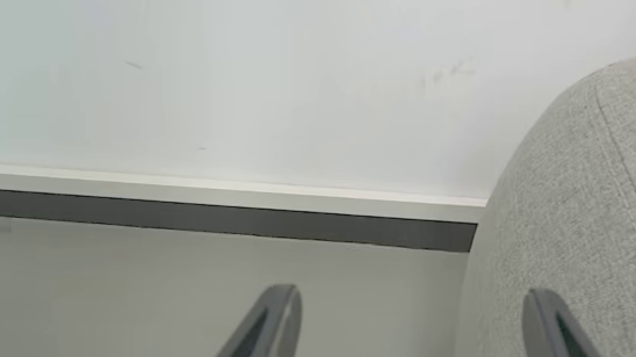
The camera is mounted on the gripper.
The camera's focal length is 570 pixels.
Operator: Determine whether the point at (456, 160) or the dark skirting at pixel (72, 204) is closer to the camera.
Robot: The point at (456, 160)
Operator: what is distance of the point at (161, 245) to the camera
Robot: 67.3 cm
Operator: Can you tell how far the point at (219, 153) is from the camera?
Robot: 63.6 cm
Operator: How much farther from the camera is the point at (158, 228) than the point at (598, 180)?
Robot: 49.8 cm
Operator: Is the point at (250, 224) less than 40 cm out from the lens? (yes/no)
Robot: No
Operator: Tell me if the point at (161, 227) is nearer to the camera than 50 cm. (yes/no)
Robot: No
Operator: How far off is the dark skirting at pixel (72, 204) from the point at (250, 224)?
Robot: 20.5 cm
